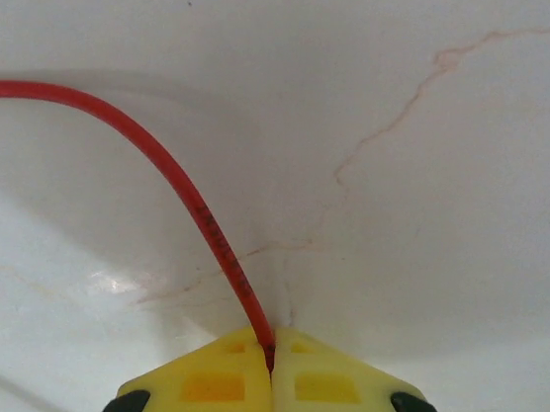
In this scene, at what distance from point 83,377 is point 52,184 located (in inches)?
2.04

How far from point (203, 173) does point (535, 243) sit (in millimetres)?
72

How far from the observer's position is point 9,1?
6.8cm

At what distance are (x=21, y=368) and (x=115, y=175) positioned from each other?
6.0cm

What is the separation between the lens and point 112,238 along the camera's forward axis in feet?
0.275

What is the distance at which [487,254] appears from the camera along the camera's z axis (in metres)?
0.085

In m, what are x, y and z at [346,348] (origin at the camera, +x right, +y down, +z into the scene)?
(0.017, 0.034, 0.093)

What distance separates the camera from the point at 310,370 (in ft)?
0.235

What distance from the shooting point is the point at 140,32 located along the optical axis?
0.229 feet

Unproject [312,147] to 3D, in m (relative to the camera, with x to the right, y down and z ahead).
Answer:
(0.007, -0.011, 0.077)

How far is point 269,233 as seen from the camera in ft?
0.273

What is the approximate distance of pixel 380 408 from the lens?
0.060 metres

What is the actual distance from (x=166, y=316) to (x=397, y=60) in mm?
74

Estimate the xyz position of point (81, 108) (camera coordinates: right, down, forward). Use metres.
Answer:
(-0.037, -0.019, 0.074)

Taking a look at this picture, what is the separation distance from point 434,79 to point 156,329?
0.081 metres

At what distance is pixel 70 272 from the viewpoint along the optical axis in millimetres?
87

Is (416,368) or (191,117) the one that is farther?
(416,368)

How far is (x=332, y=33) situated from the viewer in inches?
2.75
